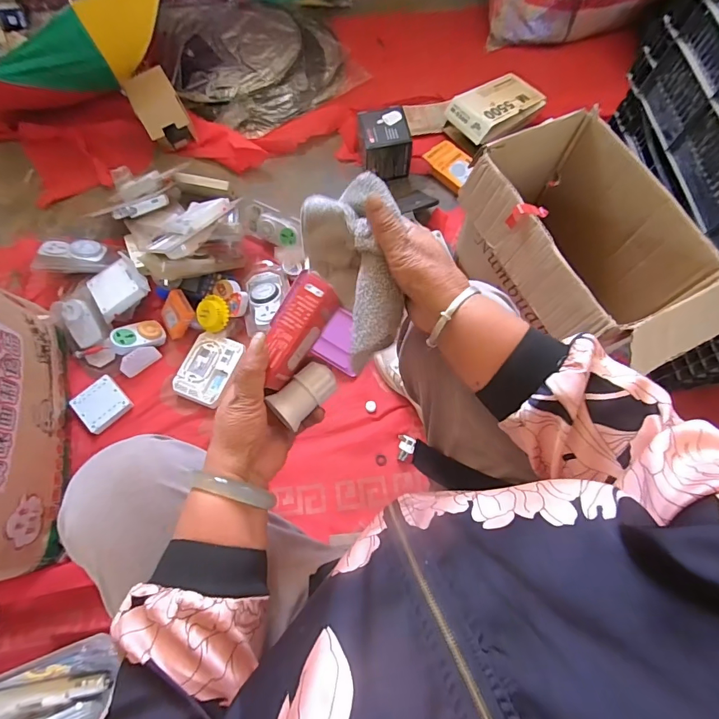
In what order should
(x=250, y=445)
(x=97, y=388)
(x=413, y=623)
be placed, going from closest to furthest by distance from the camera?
(x=413, y=623) < (x=250, y=445) < (x=97, y=388)

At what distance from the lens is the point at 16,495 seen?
65.9 cm

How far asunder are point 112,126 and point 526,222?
3.584ft

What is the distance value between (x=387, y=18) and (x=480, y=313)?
136.7cm

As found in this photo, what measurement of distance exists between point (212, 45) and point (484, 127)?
808 millimetres

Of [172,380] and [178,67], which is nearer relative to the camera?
[172,380]

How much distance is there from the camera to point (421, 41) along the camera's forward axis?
4.089ft

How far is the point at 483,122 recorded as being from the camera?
3.429 feet

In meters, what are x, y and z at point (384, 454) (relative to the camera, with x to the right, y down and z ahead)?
(0.051, 0.189, 0.830)

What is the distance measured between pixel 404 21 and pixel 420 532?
1.519m

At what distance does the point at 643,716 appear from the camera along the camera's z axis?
0.140m

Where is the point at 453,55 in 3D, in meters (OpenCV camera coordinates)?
(0.282, -0.912, 1.255)

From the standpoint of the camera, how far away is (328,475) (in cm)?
81.3

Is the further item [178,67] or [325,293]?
[178,67]

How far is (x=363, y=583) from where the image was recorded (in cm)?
27.0

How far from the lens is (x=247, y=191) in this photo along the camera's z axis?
108.4 centimetres

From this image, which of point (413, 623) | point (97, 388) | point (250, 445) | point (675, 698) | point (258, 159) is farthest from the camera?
point (258, 159)

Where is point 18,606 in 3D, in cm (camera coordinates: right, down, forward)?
(-57.8, 42.0, 70.9)

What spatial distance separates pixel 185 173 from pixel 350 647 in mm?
1073

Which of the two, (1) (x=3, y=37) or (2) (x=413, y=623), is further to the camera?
(1) (x=3, y=37)

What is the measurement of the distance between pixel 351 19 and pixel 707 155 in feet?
3.438

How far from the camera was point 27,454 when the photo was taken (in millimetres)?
688

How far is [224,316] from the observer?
2.880ft
